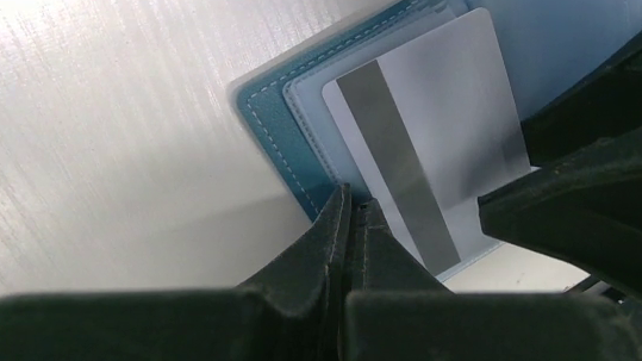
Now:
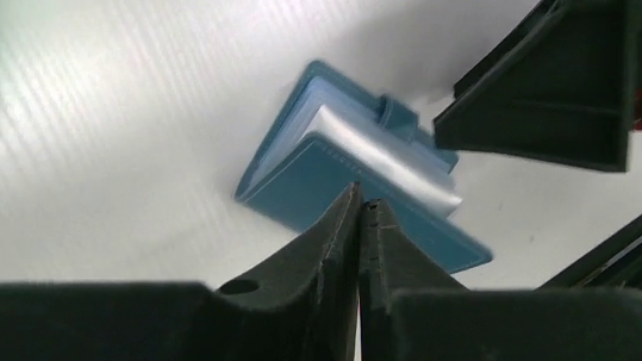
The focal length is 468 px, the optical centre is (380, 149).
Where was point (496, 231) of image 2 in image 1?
hidden
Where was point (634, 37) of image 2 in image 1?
moved
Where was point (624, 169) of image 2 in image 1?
moved
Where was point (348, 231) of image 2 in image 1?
on the gripper
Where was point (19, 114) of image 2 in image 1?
out of view
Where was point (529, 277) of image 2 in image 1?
hidden
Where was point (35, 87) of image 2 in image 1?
out of view
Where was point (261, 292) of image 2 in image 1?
on the gripper
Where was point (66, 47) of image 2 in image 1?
out of view
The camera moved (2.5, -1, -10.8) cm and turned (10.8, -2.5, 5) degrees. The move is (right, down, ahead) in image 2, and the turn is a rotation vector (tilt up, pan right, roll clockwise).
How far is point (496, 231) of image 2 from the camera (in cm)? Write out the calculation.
Same point in image 1: hidden, so can't triangulate
Estimated depth ≈ 30.1 cm
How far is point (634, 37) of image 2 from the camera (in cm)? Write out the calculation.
Same point in image 1: it moved, so can't triangulate
Estimated depth ≈ 15.5 cm
